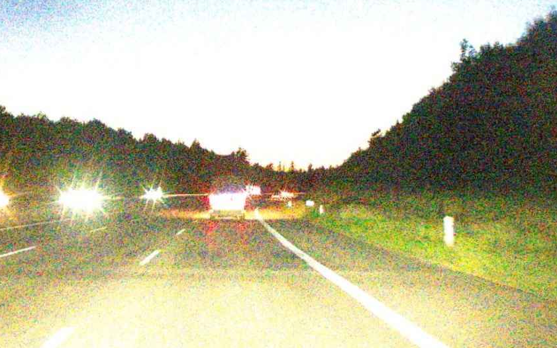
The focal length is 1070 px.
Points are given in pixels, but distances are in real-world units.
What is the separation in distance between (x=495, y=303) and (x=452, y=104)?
6062cm

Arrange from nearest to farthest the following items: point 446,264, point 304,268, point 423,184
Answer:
point 304,268, point 446,264, point 423,184

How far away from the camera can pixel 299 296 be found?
50.3ft

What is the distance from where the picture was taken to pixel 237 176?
59.7 meters

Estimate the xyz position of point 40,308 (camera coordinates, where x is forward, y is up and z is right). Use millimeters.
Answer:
(13360, -1622, -3009)

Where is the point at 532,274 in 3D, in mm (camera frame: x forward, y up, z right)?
(18994, -1698, 4472)

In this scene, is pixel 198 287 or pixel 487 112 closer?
pixel 198 287

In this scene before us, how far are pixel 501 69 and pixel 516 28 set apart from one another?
2574 mm

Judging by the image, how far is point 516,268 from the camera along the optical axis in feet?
67.7

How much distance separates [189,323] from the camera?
12.1m

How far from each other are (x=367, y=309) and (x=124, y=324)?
3488mm

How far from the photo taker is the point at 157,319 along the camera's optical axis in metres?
12.4

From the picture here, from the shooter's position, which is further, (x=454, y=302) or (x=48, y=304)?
(x=454, y=302)

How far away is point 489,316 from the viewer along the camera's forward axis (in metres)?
13.5

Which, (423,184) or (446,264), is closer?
(446,264)

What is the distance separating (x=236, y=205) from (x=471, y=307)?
45291 millimetres

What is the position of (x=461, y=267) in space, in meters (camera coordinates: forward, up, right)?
(22.36, -1.86, 3.80)

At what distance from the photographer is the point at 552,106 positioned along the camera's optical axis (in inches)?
1771

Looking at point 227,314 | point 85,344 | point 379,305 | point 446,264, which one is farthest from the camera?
point 446,264

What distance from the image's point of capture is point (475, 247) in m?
22.9

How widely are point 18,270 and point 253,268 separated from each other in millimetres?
4680

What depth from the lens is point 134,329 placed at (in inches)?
451

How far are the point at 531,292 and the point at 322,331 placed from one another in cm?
626
